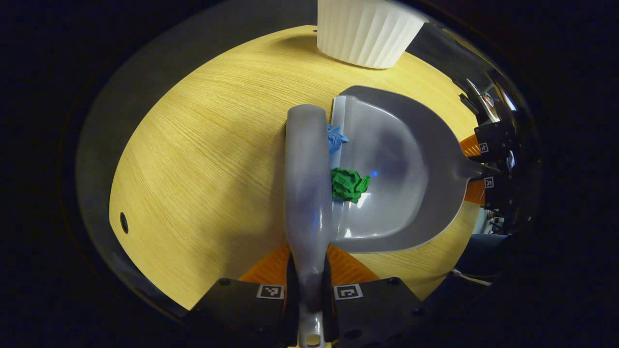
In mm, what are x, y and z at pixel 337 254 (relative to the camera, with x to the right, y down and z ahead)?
(22, 71, 104)

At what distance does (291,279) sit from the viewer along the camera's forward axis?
0.080 metres

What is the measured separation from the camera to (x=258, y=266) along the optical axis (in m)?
0.091

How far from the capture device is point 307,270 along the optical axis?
86 mm

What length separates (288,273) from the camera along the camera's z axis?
8.5 centimetres

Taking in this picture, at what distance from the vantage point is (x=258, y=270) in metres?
0.086

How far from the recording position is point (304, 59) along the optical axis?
175 millimetres

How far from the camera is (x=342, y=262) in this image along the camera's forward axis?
0.095 m

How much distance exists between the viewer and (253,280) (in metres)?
0.074

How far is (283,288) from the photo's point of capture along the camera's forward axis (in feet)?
0.215
